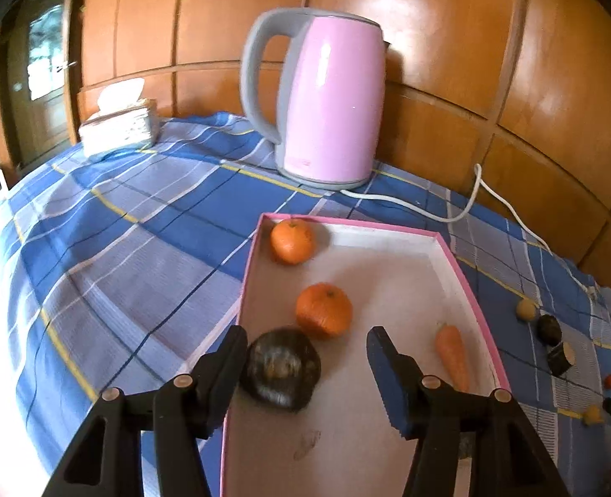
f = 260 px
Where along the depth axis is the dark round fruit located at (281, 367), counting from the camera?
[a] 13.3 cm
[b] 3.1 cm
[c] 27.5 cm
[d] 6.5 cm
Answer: a
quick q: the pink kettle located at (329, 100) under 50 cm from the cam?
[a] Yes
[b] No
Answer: a
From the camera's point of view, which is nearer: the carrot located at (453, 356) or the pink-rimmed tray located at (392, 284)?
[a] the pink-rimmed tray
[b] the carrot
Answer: b
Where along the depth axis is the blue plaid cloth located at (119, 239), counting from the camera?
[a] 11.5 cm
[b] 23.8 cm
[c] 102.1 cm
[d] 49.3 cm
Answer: b
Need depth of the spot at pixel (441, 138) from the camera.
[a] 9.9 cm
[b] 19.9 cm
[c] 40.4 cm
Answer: c
